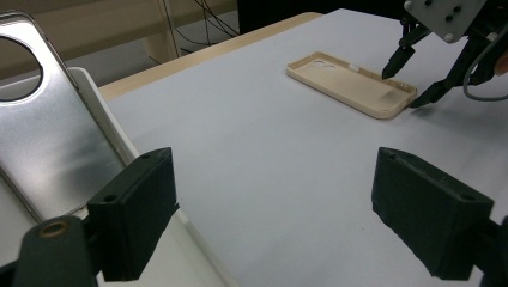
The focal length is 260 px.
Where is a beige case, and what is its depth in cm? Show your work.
Position in the image: (380, 97)
Opposite edges: (290, 63), (405, 106)
Size in pixels = √((405 - 290)² + (106 - 63)²) = 123 px
Actual size ≈ 17.3 cm
Depth = focal length · actual size / size in pixels = 260 · 17.3 / 123 = 36.6 cm
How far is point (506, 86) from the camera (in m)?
0.34
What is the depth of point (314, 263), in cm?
18.5
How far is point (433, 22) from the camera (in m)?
0.24
